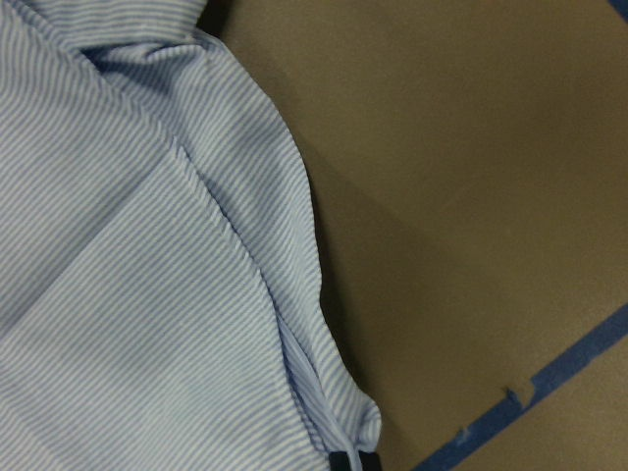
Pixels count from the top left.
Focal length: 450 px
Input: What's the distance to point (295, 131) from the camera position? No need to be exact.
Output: 18 centimeters
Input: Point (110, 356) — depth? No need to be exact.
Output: 17 centimeters
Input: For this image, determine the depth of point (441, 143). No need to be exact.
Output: 18 centimeters
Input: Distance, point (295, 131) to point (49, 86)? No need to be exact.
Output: 10 centimeters
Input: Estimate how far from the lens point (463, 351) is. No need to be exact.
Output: 18 centimeters
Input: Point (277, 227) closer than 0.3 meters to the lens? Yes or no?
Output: Yes
